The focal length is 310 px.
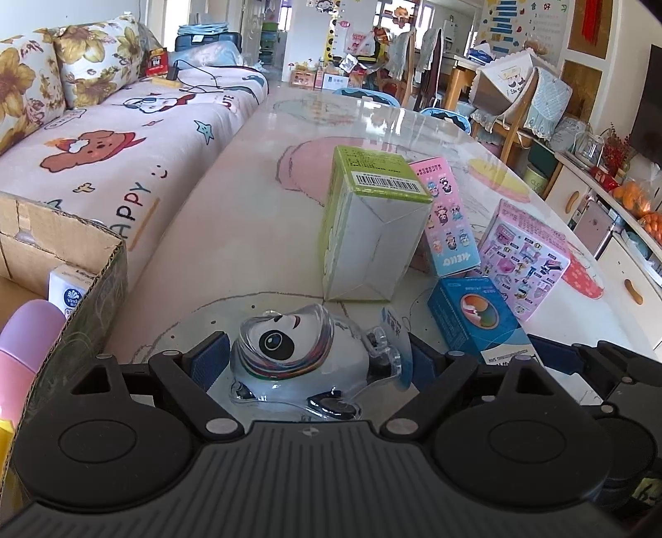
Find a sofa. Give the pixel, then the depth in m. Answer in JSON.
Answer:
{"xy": [104, 157], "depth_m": 0.493}

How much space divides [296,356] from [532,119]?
1.859 meters

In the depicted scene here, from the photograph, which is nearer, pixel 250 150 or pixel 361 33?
pixel 250 150

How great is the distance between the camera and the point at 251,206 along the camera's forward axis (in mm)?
258

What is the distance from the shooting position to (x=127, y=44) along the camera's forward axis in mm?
790

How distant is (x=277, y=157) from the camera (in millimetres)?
348

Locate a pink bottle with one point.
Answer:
[25,343]

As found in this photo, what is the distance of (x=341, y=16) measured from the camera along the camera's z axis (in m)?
2.811

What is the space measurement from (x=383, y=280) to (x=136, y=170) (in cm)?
46.6

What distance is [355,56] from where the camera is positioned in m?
3.098

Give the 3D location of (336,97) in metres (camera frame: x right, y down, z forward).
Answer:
(0.061, -0.430, 0.718)

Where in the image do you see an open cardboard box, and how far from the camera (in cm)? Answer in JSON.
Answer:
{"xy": [61, 248], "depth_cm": 14.7}

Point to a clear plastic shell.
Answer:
(301, 359)

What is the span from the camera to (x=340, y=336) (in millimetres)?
114

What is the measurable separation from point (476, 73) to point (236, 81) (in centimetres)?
132.3

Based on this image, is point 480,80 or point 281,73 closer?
point 480,80

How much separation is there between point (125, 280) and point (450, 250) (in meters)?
0.198

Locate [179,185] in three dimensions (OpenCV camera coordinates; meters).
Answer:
(-0.234, -0.135, 0.492)

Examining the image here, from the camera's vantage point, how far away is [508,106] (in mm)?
1367

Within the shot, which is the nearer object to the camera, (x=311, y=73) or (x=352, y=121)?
(x=352, y=121)

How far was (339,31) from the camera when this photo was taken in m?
2.935
